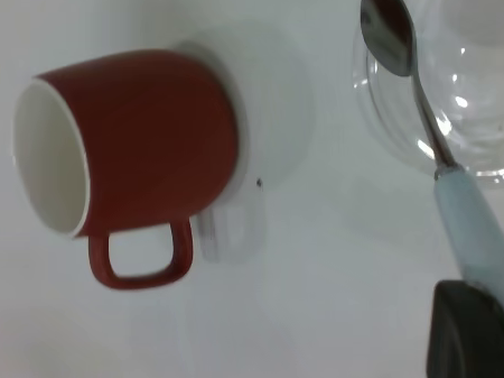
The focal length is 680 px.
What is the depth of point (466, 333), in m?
0.103
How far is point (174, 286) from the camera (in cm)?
41.9
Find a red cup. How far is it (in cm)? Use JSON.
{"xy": [127, 137], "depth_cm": 29.8}
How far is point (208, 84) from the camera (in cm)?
33.5
